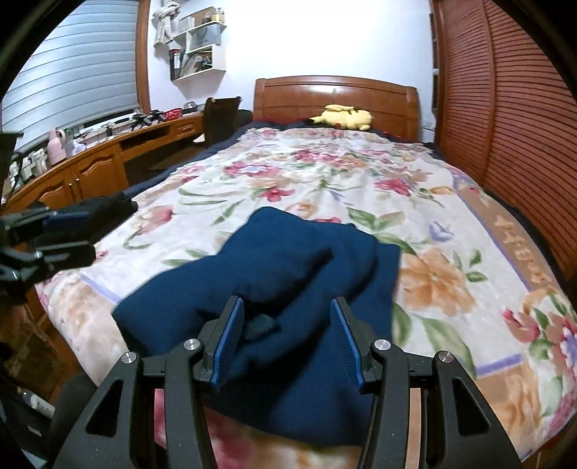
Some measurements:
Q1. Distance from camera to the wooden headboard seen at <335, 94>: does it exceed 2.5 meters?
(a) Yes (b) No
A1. (b) No

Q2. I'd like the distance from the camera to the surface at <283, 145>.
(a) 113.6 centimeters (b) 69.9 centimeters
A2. (a) 113.6 centimeters

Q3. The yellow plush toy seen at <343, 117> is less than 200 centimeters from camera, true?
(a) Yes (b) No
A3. (a) Yes

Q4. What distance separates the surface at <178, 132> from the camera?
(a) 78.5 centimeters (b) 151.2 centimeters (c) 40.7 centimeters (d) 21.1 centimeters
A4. (b) 151.2 centimeters

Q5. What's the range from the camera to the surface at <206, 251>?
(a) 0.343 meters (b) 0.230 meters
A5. (a) 0.343 meters

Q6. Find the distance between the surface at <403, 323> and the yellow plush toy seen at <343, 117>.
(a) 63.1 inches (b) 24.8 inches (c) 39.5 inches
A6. (a) 63.1 inches

